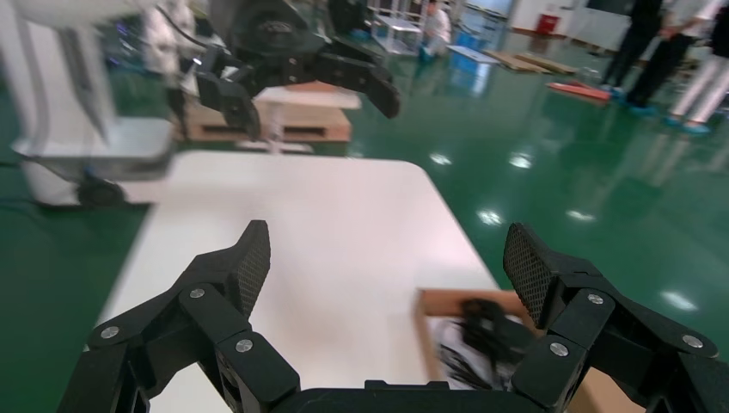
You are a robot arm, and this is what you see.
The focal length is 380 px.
- Which is closer: the point at x=401, y=39, the box at x=429, y=303? Use a full sentence.
- Measured from the camera, the closer of the point at x=401, y=39 and the box at x=429, y=303 is the box at x=429, y=303.
- Under 0.8 metres from the camera, the point at x=572, y=241? Write 1 for yes and 0 for no.
- 0
- Less than 0.3 metres between the lens and the point at x=513, y=334? Write 1 for yes and 0 for no.
- 0
